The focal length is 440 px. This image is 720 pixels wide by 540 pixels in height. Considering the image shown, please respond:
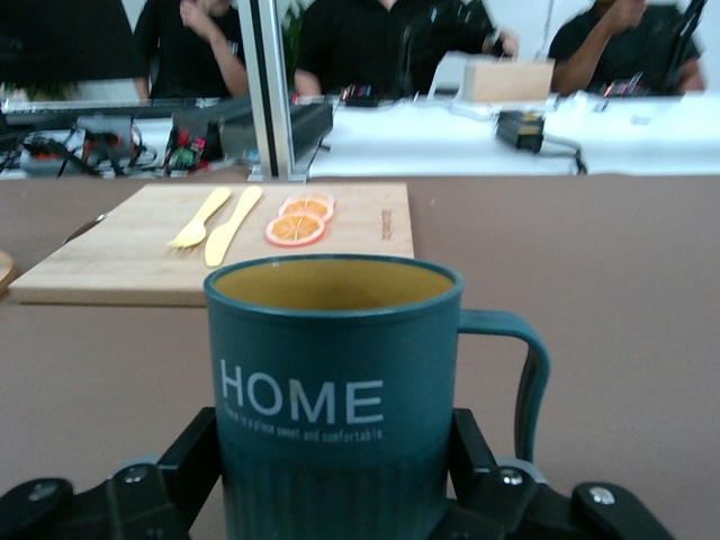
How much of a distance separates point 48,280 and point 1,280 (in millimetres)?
53

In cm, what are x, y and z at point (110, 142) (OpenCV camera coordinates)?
(-40.5, -21.3, 69.3)

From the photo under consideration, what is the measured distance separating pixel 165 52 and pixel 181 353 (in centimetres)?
155.0

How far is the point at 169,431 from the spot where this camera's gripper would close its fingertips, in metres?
0.13

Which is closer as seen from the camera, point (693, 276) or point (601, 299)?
point (601, 299)

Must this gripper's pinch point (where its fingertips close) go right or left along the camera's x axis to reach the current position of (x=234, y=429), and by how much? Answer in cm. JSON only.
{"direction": "left", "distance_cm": 2.4}

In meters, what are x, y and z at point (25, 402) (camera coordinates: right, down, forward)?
(-0.204, 0.077, 0.261)

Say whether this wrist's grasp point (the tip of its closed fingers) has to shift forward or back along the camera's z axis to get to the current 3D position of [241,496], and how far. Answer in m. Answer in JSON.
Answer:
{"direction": "back", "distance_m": 0.044}

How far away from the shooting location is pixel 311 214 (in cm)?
43.9

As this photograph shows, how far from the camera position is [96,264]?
372 millimetres

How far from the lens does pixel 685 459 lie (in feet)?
0.71

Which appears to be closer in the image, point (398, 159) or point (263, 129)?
point (263, 129)

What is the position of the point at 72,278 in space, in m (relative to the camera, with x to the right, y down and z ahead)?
(-0.239, 0.003, 0.355)

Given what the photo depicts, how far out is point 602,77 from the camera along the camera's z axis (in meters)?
1.55

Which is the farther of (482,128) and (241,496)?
(482,128)

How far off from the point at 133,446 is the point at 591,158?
2.383 ft

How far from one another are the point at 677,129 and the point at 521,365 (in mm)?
823

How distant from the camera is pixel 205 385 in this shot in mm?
270

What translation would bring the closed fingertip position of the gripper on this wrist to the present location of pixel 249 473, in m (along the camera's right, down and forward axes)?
(-0.020, -0.009, -0.048)

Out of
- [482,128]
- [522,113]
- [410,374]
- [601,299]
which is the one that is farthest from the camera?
[482,128]

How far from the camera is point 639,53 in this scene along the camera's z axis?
1.41 metres

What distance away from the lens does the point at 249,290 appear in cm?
15.0

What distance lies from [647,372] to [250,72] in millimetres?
506

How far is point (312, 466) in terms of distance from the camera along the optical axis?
10.9 centimetres

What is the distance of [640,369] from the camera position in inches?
10.71

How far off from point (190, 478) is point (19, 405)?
0.683 feet

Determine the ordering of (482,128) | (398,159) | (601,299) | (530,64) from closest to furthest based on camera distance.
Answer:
1. (601,299)
2. (398,159)
3. (482,128)
4. (530,64)
